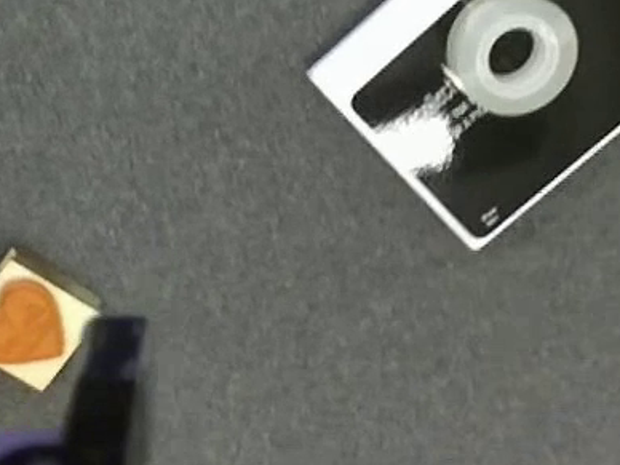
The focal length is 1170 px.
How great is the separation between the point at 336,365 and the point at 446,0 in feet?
0.628

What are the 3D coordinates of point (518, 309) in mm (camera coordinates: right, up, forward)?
(104, -39, 595)

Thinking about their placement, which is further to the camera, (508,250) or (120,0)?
(508,250)

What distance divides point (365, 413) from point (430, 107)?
16.9 cm

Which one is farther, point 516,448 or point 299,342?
point 516,448

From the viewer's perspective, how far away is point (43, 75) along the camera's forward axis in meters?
0.520

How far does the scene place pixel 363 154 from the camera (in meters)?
0.553

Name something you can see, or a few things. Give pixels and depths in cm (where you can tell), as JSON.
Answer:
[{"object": "pale tape ring", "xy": [547, 53]}, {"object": "heart block", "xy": [24, 321], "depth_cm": 54.0}, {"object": "table", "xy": [135, 11], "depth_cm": 51.5}]

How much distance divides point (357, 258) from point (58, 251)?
5.67 inches

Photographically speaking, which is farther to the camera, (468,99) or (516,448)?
(516,448)

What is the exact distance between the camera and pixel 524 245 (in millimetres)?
580

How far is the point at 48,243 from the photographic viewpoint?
551 mm

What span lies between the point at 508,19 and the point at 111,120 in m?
0.182

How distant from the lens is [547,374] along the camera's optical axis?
612mm

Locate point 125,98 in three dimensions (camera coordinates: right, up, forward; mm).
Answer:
(-84, 61, 529)

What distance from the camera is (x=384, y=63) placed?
529mm

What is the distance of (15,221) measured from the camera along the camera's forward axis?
1.788ft

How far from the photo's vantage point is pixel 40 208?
543mm
